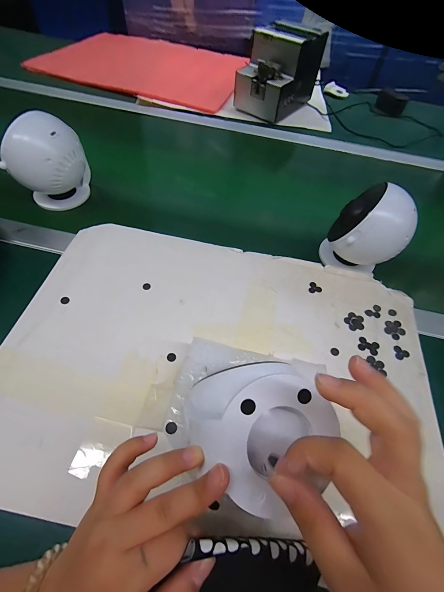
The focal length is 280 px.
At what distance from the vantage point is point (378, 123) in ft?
2.382

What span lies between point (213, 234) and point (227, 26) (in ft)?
2.748

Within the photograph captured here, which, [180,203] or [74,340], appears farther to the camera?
[180,203]

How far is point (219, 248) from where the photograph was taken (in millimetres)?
421

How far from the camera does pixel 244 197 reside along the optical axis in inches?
53.95

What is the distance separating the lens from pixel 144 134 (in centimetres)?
114.9

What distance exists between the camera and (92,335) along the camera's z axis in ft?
1.093

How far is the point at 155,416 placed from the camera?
0.279 metres

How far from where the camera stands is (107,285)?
375 mm

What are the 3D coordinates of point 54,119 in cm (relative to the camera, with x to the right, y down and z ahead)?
(-22.9, -24.1, 38.1)

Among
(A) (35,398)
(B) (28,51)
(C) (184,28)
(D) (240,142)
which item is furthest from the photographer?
(D) (240,142)

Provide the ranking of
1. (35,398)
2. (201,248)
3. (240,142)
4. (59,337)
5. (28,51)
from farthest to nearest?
(240,142) → (28,51) → (201,248) → (59,337) → (35,398)

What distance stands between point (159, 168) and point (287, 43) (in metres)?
0.813

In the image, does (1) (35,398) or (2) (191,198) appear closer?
(1) (35,398)

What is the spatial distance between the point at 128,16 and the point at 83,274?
1.014 m

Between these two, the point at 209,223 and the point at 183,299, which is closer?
the point at 183,299

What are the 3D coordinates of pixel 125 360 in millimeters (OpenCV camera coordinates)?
(-111, 74, 320)

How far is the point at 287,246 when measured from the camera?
1424mm

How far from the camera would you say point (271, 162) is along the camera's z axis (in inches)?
48.89

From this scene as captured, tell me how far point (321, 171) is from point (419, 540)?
128.2cm

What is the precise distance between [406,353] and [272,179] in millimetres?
1115

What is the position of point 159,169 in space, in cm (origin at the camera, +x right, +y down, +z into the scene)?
(-29.0, -58.7, 129.4)

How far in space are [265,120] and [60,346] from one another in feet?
2.201
